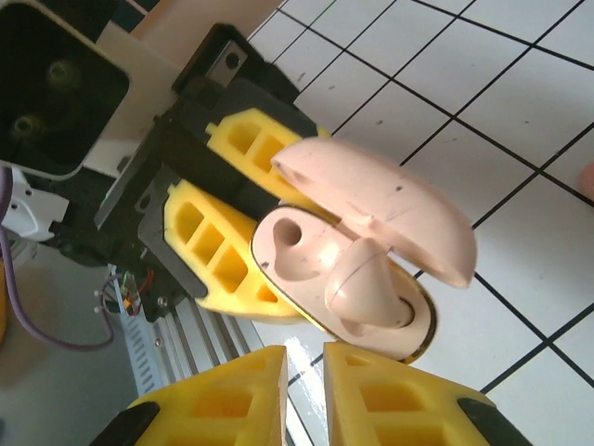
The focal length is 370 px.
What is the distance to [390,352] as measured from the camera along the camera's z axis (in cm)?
8.2

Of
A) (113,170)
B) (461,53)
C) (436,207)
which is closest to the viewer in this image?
(436,207)

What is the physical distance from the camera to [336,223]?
95 mm

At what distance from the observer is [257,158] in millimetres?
116

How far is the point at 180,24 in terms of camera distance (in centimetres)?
62.9

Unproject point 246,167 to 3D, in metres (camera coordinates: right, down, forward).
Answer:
(-0.016, -0.019, 0.117)

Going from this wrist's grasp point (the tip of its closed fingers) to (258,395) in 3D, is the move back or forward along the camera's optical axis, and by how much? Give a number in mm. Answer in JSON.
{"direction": "back", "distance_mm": 28}

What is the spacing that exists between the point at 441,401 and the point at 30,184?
0.42 m

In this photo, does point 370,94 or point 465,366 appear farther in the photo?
point 370,94

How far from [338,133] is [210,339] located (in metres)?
0.28

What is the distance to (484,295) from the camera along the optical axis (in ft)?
0.96

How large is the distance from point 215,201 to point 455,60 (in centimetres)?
37.9

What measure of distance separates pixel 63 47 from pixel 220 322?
14.26 inches

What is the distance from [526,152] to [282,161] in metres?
0.32

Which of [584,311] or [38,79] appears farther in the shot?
[584,311]

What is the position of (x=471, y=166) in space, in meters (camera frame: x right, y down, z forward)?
(0.164, -0.056, 0.341)

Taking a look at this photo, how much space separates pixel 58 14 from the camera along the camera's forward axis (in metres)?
0.10

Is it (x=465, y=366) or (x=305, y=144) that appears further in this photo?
(x=465, y=366)

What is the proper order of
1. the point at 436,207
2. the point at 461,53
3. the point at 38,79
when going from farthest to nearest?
1. the point at 461,53
2. the point at 38,79
3. the point at 436,207

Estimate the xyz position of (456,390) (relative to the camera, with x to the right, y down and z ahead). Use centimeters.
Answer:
(2.8, 2.9, 6.4)

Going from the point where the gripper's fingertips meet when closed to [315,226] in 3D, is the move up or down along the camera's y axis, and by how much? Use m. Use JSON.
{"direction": "up", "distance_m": 0.035}

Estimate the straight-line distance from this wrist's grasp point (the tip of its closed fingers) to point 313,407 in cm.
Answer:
26.7

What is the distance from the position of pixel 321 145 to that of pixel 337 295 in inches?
1.31

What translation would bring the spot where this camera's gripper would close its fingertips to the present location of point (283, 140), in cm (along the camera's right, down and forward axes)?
(-0.6, -6.1, 2.1)

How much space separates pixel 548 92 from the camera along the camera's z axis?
33.1cm

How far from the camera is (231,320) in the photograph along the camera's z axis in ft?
1.35

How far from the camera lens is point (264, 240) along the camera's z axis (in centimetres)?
10.0
